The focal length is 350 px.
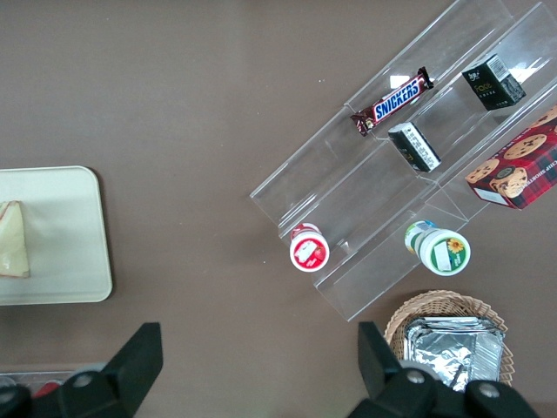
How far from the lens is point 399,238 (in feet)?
1.750

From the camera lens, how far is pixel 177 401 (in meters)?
0.695

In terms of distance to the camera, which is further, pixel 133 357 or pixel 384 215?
pixel 384 215

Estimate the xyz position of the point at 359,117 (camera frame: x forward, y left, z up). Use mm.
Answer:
(529, -116, 137)

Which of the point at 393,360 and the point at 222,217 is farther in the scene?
the point at 222,217

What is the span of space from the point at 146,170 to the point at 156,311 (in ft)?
0.888

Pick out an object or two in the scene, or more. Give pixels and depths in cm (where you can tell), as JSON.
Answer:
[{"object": "sandwich", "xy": [12, 239]}, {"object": "tray", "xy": [65, 235], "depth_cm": 64.5}]

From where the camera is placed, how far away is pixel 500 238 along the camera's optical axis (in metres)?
0.634

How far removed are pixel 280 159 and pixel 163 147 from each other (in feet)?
0.689

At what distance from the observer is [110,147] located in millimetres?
618

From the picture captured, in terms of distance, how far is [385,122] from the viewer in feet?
1.889

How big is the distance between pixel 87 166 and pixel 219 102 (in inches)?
10.48

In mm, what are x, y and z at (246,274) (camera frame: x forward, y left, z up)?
(650, 70, -129)

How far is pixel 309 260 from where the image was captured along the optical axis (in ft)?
1.453

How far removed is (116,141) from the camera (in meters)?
0.616

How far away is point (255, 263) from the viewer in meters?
0.646

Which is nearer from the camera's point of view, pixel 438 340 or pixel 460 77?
pixel 460 77

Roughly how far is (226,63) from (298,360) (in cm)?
56.5
